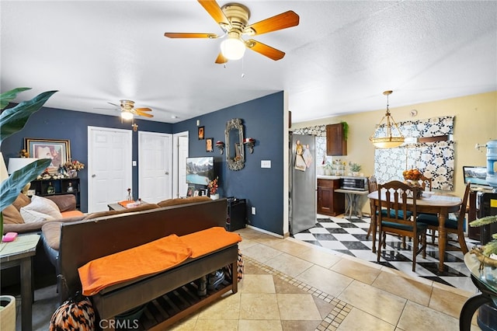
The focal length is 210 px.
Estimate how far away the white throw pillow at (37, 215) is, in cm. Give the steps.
Opposite edges: (21, 208), (53, 219)
Actual size ~ 36.7 cm
Size in the image = sqrt((53 - 21)**2 + (219 - 208)**2) = 34 px
Distance from the camera = focal length * actual size / size in the image = 210 * 36.7 / 34 = 226.7 cm
